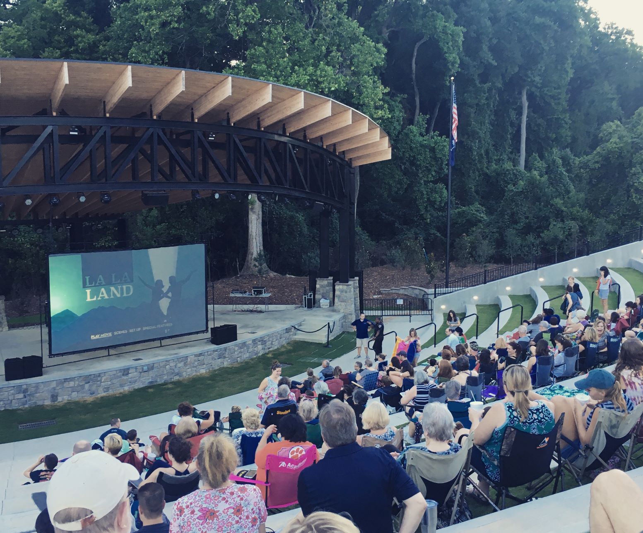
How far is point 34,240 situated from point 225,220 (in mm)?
10454

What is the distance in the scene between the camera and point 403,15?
3681cm

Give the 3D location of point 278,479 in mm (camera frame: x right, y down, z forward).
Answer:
(-381, 1904, 5523)

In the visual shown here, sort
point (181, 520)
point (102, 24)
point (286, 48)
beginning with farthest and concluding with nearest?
1. point (102, 24)
2. point (286, 48)
3. point (181, 520)

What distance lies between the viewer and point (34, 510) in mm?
6504

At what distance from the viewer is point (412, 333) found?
13.8 meters

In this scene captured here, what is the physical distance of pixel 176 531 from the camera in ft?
11.9

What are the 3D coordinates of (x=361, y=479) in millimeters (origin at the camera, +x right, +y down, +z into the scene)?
(234, 1253, 3637)

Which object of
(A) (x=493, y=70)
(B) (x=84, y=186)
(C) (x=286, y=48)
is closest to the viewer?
(B) (x=84, y=186)

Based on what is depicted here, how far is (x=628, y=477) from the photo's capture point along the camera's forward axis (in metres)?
2.93

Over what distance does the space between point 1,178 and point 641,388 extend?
11.7 meters

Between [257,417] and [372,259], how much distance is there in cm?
2785

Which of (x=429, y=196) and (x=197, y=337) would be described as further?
(x=429, y=196)

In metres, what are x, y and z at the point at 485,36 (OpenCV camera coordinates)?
(10.12, -14.18, 38.19)

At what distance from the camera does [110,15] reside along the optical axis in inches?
1259

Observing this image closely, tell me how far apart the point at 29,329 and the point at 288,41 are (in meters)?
16.6

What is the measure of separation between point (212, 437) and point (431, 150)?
34.2 m

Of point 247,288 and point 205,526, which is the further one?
point 247,288

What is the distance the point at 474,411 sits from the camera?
596cm

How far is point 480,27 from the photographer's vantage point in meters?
38.0

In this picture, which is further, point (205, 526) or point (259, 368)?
point (259, 368)

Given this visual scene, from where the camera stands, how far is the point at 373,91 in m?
29.3

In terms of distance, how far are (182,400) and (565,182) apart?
1197 inches
